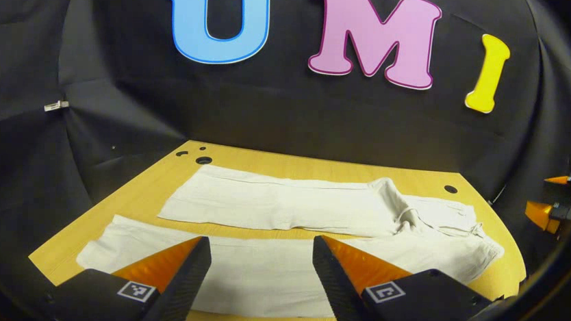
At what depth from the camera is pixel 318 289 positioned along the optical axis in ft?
0.96

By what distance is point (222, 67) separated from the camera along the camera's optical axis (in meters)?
0.53

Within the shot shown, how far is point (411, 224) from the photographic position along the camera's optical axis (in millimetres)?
420

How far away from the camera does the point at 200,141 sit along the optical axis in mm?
778

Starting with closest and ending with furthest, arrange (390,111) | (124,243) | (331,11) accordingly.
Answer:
1. (124,243)
2. (331,11)
3. (390,111)

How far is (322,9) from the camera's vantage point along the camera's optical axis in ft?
1.32

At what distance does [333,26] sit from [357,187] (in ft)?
1.56

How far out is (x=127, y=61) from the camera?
523 millimetres

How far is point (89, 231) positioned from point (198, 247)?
0.40m

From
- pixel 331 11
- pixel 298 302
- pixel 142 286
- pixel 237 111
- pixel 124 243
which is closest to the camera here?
pixel 142 286

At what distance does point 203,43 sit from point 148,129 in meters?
0.45

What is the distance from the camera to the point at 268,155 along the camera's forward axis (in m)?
0.75

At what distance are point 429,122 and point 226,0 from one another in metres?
0.69

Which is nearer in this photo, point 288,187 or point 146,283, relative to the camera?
point 146,283

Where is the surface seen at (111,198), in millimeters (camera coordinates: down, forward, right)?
(121, 407, -421)

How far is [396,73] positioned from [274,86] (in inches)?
13.13

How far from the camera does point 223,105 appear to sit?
0.63 m

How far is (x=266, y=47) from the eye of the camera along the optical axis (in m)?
0.48

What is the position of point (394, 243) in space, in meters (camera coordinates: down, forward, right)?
(0.197, 0.385, 0.228)

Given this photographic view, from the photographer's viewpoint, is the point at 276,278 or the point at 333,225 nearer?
the point at 276,278

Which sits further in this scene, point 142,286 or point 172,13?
point 172,13

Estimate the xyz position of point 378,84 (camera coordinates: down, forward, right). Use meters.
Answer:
(-0.219, 0.508, 0.251)

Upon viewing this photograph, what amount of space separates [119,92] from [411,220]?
100.6 centimetres
